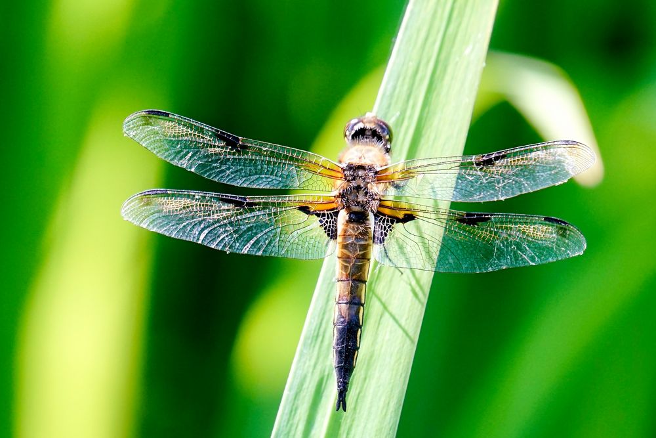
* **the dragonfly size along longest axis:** 2.7 inches
